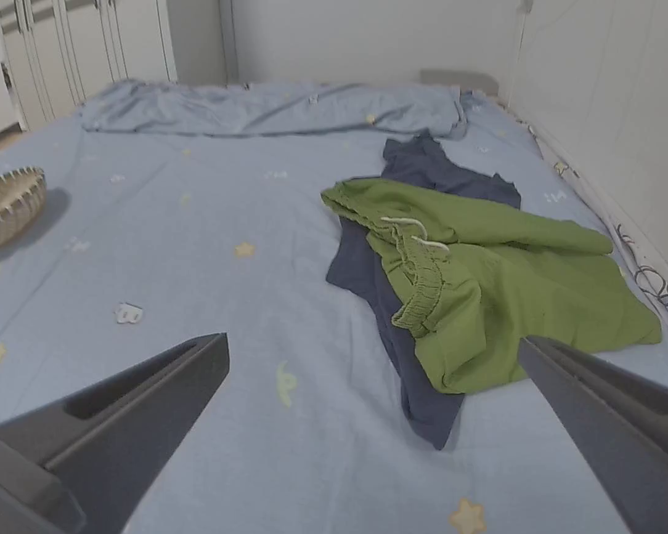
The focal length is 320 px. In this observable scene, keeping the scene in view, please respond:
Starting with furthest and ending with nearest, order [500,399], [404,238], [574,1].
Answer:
[574,1], [404,238], [500,399]

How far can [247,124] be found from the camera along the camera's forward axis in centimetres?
83.5

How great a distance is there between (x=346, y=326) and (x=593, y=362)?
34.4 centimetres

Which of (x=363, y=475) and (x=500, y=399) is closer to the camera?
(x=363, y=475)

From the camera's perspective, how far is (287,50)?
1.538m

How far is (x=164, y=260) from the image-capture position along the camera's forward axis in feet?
1.603

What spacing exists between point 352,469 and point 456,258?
0.252 metres

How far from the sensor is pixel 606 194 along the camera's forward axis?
0.522 meters

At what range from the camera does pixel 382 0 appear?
1.258 metres

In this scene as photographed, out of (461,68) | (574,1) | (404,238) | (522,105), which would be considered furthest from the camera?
(461,68)

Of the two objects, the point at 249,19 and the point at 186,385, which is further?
the point at 249,19

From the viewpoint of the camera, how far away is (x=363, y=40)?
4.677 feet

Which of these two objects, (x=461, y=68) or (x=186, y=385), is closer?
(x=186, y=385)

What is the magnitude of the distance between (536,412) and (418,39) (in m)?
1.743

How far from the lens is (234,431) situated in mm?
316

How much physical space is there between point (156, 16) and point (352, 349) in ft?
5.309

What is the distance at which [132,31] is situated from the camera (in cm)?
112.4

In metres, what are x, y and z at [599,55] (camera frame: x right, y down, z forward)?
(0.590, -0.436, 0.453)

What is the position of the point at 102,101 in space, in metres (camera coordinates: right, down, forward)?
(-0.944, -0.589, 1.007)

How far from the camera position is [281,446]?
306 mm

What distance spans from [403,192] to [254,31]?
1.635m

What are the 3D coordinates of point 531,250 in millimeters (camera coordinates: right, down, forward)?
(307, -14, 447)

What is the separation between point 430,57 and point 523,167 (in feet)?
3.821
